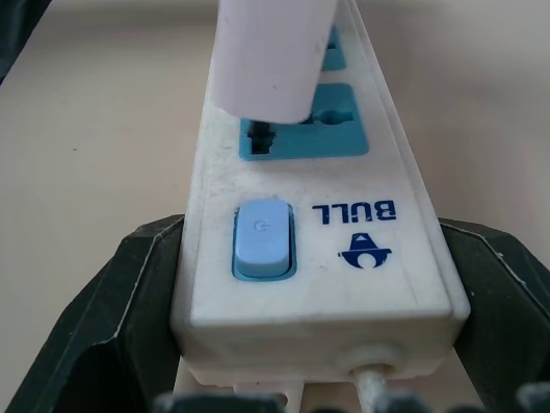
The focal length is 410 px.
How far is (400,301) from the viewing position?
2.86 inches

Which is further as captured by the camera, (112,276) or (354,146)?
(354,146)

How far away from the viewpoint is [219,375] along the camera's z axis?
82 millimetres

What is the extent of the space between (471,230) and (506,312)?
1.8 centimetres

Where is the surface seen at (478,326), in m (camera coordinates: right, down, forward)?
(0.036, 0.021, 0.073)

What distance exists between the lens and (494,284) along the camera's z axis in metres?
0.069

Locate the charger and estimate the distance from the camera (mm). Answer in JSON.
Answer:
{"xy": [281, 25], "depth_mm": 72}

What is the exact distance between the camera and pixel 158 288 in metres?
0.071

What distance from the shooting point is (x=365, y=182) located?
90 mm

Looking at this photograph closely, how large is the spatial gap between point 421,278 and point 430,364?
20mm

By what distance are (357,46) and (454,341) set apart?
96 mm

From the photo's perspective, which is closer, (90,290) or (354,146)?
(90,290)

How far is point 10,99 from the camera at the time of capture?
184 mm

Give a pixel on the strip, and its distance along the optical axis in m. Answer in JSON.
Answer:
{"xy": [364, 253], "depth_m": 0.079}

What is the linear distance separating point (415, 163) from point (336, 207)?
0.024m

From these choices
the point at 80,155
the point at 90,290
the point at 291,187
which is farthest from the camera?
the point at 80,155

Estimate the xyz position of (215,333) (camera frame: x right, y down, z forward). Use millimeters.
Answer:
(-10, 22, 73)

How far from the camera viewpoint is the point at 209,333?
0.238 ft

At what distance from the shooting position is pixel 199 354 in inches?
3.00

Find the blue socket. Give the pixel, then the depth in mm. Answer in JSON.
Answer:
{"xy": [302, 135], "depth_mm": 101}
